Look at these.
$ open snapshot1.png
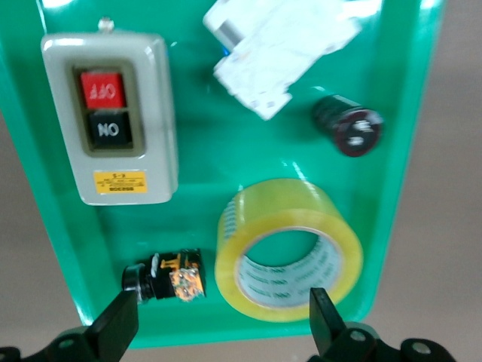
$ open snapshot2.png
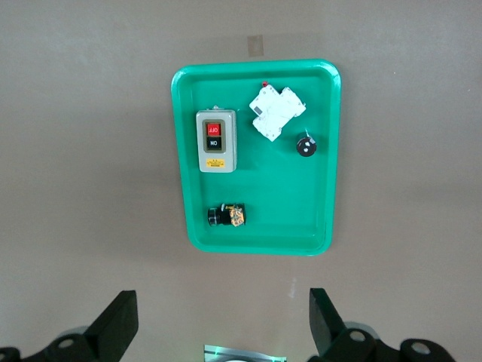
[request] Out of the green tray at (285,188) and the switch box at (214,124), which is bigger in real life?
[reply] green tray
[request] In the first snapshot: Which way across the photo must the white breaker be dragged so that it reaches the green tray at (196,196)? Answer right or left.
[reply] left
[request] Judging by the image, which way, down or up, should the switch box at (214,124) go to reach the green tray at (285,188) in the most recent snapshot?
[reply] down
